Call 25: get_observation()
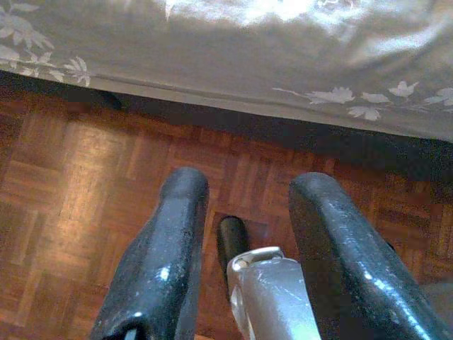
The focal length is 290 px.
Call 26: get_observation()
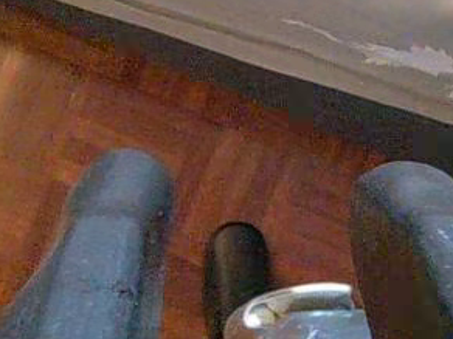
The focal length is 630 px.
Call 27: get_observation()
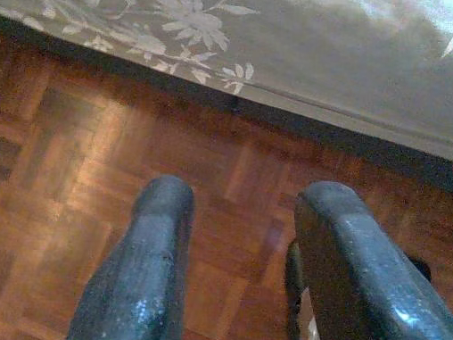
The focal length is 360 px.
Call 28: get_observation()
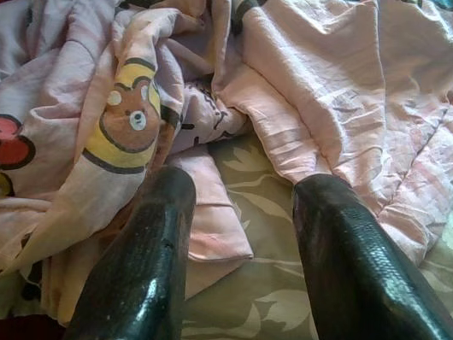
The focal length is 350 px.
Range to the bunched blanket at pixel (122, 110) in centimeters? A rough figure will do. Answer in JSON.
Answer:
{"value_cm": 20}
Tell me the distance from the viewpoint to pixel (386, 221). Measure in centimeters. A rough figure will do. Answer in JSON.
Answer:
{"value_cm": 26}
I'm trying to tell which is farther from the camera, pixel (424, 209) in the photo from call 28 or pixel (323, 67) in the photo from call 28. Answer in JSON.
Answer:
{"value": "pixel (323, 67) in the photo from call 28"}
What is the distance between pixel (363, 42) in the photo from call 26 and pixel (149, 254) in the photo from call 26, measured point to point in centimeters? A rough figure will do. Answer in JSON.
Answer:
{"value_cm": 29}
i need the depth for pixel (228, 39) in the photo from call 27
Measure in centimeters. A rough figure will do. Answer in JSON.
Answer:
{"value_cm": 39}
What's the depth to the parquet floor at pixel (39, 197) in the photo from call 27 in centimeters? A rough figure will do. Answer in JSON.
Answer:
{"value_cm": 69}
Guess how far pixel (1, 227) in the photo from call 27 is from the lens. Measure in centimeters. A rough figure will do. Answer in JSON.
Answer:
{"value_cm": 69}
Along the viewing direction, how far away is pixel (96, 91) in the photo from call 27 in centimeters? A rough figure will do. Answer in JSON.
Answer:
{"value_cm": 69}
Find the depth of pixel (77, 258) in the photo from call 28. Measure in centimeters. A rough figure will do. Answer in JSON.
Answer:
{"value_cm": 24}
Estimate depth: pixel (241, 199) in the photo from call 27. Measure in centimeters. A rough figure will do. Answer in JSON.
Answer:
{"value_cm": 67}
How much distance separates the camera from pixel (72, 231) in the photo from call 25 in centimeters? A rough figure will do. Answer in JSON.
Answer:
{"value_cm": 66}
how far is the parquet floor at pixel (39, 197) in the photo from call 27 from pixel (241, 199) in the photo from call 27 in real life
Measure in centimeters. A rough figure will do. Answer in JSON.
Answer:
{"value_cm": 39}
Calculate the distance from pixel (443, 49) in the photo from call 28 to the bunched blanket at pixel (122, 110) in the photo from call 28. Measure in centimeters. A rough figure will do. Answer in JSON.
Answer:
{"value_cm": 32}
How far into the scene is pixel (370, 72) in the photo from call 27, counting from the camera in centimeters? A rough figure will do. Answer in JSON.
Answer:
{"value_cm": 36}
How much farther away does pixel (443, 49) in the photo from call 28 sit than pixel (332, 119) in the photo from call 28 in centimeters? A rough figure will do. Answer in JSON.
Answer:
{"value_cm": 5}
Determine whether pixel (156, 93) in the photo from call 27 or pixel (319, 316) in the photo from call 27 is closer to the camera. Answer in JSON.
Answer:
{"value": "pixel (319, 316) in the photo from call 27"}
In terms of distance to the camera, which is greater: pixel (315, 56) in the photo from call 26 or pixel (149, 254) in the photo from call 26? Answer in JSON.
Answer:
{"value": "pixel (315, 56) in the photo from call 26"}
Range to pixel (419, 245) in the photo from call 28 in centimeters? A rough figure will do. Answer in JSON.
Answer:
{"value_cm": 25}
